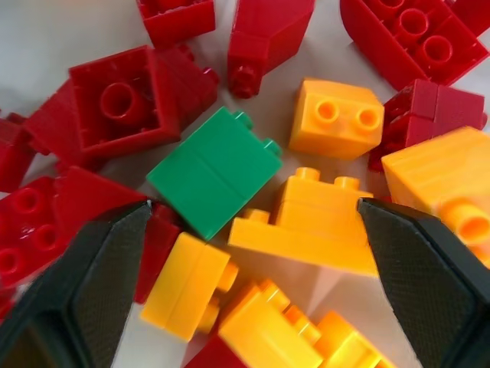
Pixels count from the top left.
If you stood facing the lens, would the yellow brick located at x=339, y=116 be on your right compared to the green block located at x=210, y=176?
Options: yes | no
no
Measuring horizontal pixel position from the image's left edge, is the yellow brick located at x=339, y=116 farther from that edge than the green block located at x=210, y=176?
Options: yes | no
yes
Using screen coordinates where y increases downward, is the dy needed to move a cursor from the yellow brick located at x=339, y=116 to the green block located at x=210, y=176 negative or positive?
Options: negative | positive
positive
